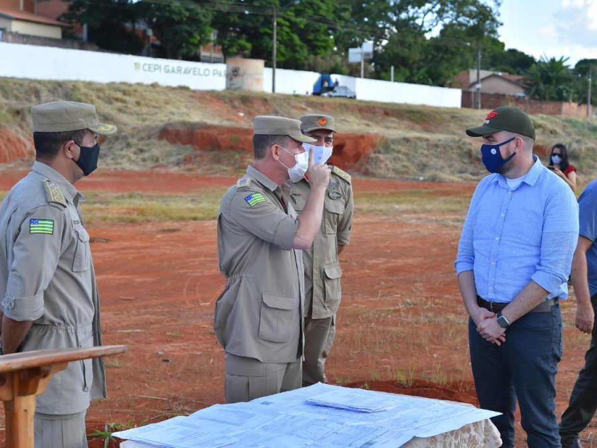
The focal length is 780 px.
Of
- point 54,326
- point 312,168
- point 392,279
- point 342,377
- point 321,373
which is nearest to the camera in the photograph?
point 54,326

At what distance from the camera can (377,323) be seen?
29.4 feet

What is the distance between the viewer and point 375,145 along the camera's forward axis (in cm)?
3419

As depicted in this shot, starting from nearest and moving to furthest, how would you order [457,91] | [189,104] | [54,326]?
1. [54,326]
2. [189,104]
3. [457,91]

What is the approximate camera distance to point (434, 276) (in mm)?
11965

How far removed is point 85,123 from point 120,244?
11087mm

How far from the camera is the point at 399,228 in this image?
17.2 metres

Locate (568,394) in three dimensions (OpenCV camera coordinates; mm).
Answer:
(2214, 1402, 6388)

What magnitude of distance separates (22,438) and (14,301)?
74 centimetres

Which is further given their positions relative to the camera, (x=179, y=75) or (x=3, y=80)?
(x=179, y=75)

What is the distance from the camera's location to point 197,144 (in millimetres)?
34116

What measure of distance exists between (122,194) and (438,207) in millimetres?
9048

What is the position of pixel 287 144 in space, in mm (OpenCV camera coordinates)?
(-55, -414, 4058)

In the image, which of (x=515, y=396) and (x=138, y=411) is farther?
(x=138, y=411)

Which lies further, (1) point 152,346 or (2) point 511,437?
(1) point 152,346

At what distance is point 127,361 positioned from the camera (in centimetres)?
752

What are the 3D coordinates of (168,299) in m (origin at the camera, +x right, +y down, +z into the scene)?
(-1.72, 1.00, 10.29)

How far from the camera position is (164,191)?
24.7 m

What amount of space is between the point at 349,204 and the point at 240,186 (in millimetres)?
2181

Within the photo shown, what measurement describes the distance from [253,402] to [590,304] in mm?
2361

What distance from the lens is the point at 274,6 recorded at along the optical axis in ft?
175

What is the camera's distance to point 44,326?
3.38 meters

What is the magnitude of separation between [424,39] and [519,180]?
228ft
